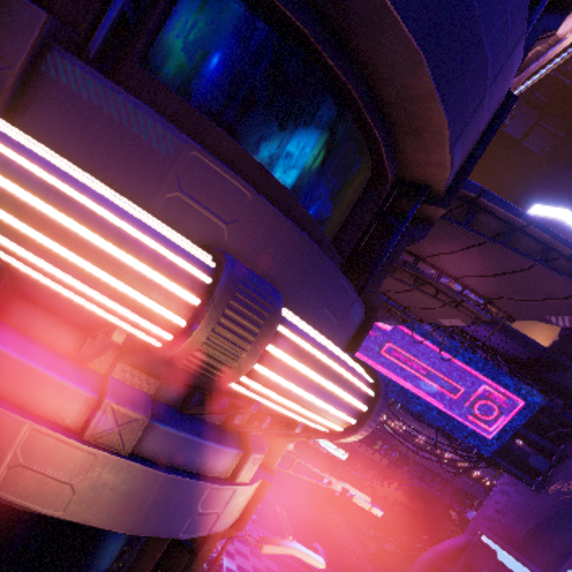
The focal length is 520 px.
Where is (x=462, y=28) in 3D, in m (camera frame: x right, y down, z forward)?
(1.39, -2.06, 5.06)

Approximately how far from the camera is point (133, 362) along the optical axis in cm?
394

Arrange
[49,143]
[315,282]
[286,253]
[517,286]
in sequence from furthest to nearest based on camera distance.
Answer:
[517,286] > [315,282] > [286,253] > [49,143]

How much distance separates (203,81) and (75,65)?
1.26 m

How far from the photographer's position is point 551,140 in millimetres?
83872

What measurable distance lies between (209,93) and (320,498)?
4997cm

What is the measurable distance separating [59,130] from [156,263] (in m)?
1.20

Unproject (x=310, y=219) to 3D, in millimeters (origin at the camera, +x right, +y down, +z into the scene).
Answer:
(189, -593, 5308)

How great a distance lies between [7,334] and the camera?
373 cm

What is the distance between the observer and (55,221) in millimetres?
2989

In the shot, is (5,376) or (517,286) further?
(517,286)

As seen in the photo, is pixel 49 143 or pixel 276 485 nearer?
pixel 49 143

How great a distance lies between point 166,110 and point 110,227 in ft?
5.03

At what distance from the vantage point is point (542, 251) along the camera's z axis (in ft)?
28.7

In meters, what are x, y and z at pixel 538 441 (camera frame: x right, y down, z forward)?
(13.94, 9.00, 30.57)

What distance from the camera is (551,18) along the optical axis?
777cm

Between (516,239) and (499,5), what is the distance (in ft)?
14.7

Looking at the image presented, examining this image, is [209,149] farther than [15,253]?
Yes

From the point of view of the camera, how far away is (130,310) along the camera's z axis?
3238mm

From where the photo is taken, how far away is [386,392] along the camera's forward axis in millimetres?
5291

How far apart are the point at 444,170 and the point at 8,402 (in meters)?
5.01

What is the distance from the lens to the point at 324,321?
5.15 metres

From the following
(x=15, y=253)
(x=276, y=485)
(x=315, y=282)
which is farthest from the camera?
(x=276, y=485)
